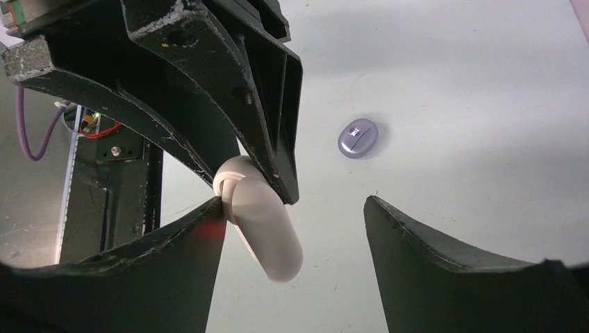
> How wide is the white earbud at 254,209, for grasping purposes in inches? Roughly is fine.
1 inch.
> Report the depth value at the white earbud at 254,209. Report lengths in inches. Roughly is fine.
5 inches.
